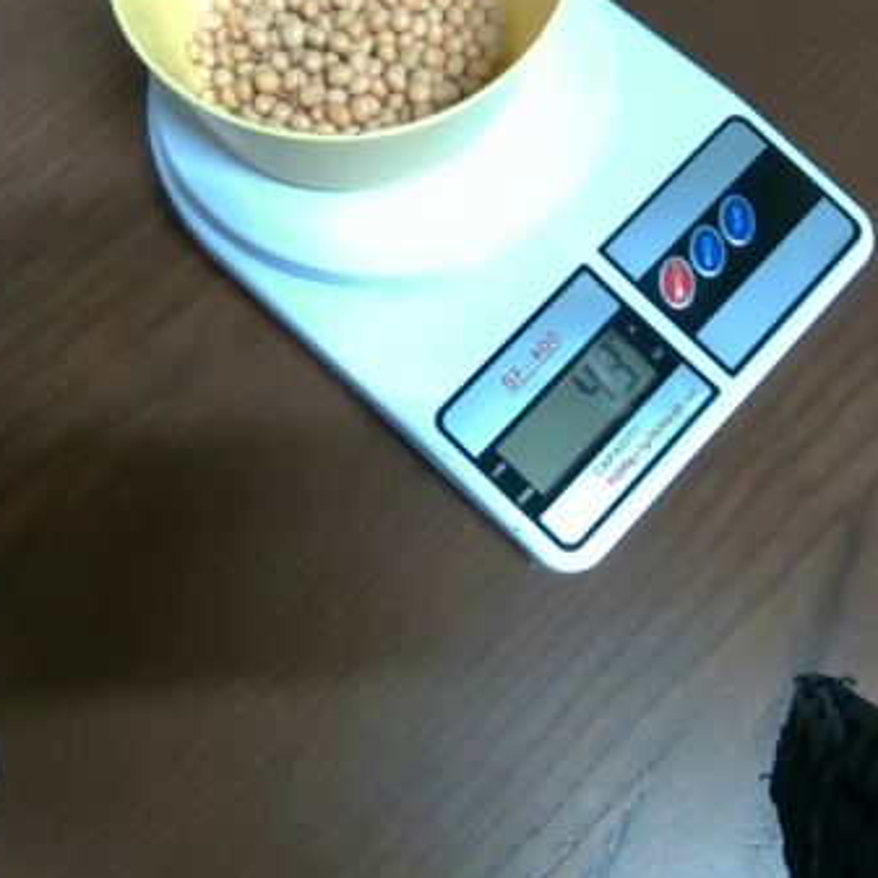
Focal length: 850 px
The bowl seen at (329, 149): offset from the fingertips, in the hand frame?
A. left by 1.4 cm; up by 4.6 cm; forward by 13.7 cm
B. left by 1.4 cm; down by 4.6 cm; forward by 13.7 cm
A
